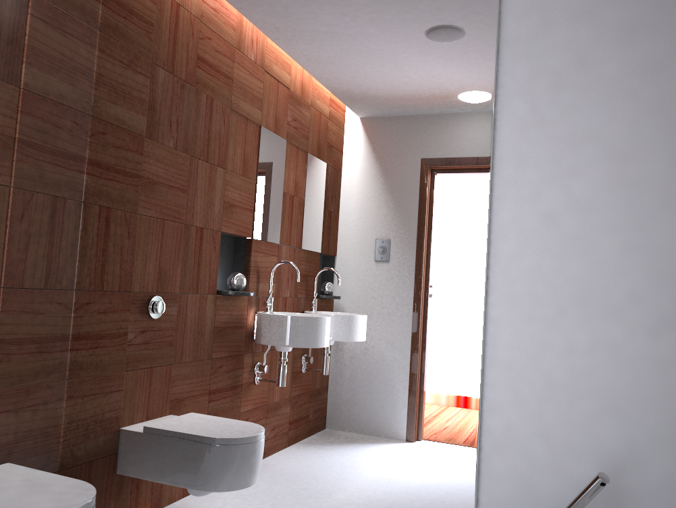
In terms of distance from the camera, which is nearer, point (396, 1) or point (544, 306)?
point (544, 306)

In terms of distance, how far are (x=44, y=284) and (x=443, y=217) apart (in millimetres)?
1342

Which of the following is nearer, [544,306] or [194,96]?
[544,306]

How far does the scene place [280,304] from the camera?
72.3 inches

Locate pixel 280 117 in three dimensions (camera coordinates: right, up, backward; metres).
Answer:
(-0.18, 0.43, -1.89)

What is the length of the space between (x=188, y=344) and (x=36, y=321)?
1.72 feet

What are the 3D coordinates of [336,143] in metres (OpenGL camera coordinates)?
(0.00, 0.33, -1.81)

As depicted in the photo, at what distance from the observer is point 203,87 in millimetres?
2007

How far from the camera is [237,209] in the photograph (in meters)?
1.92

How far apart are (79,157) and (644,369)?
191cm

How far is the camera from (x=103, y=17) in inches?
86.5

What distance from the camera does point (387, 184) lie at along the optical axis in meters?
1.74

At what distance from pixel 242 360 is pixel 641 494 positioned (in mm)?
1141

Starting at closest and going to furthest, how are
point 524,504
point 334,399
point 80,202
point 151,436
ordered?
point 524,504 → point 334,399 → point 151,436 → point 80,202

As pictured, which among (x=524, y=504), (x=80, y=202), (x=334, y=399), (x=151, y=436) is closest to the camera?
(x=524, y=504)

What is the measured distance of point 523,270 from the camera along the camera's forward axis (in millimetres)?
1602

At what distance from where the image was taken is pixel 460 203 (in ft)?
5.44

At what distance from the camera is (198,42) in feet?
6.66

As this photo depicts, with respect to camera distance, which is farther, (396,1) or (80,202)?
(80,202)

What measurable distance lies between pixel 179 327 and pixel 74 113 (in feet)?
2.81

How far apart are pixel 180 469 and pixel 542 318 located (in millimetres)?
1212

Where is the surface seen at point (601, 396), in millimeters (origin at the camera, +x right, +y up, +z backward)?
(662, -357, -1509)

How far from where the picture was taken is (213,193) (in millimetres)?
1960
